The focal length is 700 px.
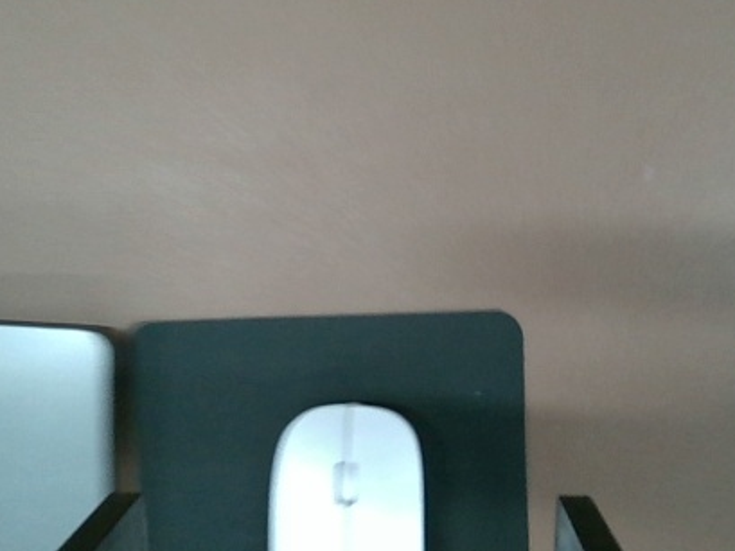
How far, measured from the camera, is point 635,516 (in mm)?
264

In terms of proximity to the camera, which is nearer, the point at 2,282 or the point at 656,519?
the point at 656,519

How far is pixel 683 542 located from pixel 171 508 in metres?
0.203

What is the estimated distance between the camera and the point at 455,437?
0.269 meters

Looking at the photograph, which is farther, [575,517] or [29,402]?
[29,402]

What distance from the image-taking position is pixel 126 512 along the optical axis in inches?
5.61

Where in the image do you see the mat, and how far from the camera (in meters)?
[335, 370], 0.274 meters

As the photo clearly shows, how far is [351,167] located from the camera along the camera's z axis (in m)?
0.269

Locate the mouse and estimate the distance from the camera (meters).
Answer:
[347, 541], 0.265 meters

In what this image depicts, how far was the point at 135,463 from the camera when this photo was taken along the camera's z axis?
0.938 feet

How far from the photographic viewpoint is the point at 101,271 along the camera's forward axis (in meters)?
0.283

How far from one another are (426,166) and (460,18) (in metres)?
0.057

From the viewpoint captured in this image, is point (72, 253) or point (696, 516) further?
point (72, 253)

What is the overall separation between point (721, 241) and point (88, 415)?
25.1cm

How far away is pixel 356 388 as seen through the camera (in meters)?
0.273

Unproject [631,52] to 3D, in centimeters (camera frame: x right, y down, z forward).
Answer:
(9.8, -8.3, 25.3)

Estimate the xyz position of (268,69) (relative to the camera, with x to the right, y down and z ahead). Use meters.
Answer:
(-0.038, -0.080, 0.270)

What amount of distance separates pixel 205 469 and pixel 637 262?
0.615 feet

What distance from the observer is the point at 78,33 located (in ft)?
0.912
